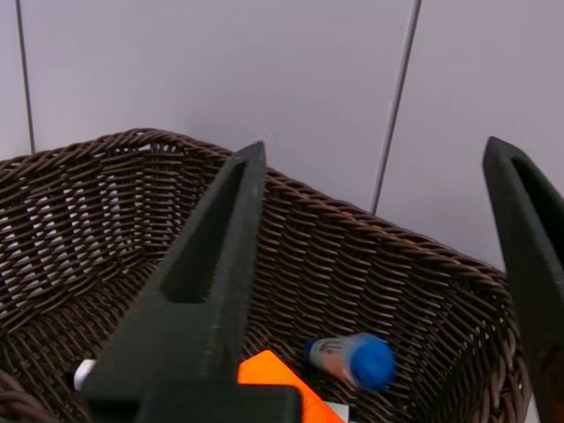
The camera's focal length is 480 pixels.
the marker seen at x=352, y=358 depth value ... 10.2 in.
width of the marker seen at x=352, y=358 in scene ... 1.1 in.
